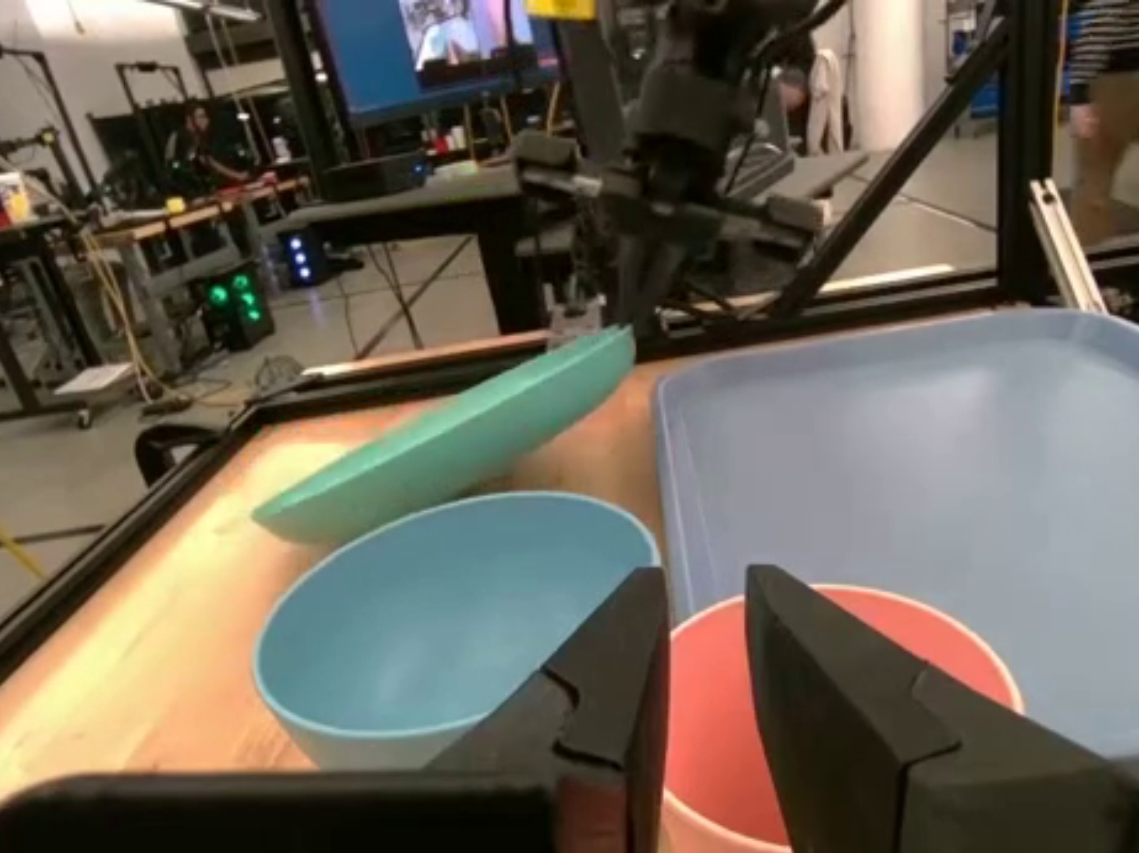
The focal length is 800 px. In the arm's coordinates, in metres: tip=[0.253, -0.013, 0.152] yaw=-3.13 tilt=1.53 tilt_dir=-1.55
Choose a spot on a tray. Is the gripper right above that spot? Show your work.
Tray: pixel (1019, 467)
Where the gripper would land: below the picture
Gap right in the picture ≈ 0.195 m
Gap up in the picture ≈ 0.325 m
Picture right, in the arm's axes = (cos(yaw), sin(yaw)) = (cos(-3.13), sin(-3.13)) = (-1.000, -0.012)
Picture up, in the arm's axes = (-sin(yaw), cos(yaw)) = (0.012, -1.000)
Move = gap right · picture right + gap up · picture up = 0.195 · (-1.000, -0.012) + 0.325 · (0.012, -1.000) = (-0.191, -0.327) m
Target = tip + move = (0.253, -0.013) + (-0.191, -0.327) = (0.062, -0.340) m
Length of the move = √((-0.191)² + (-0.327)²) = 0.379 m
Lined up (within 0.02 m)? 0.379 ≥ 0.02, so no
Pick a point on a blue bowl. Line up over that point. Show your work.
Blue bowl: pixel (422, 620)
Where the gripper would land: below the picture
Gap right in the picture ≈ -0.124 m
Gap up in the picture ≈ 0.216 m
Picture right, in the arm's axes = (cos(yaw), sin(yaw)) = (cos(-3.13), sin(-3.13)) = (-1.000, -0.012)
Picture up, in the arm's axes = (-sin(yaw), cos(yaw)) = (0.012, -1.000)
Move = gap right · picture right + gap up · picture up = -0.124 · (-1.000, -0.012) + 0.216 · (0.012, -1.000) = (0.127, -0.215) m
Target = tip + move = (0.253, -0.013) + (0.127, -0.215) = (0.380, -0.228) m
Length of the move = √(0.127² + (-0.215)²) = 0.250 m
Lined up before moving (within 0.02 m)? 0.250 ≥ 0.02, so no
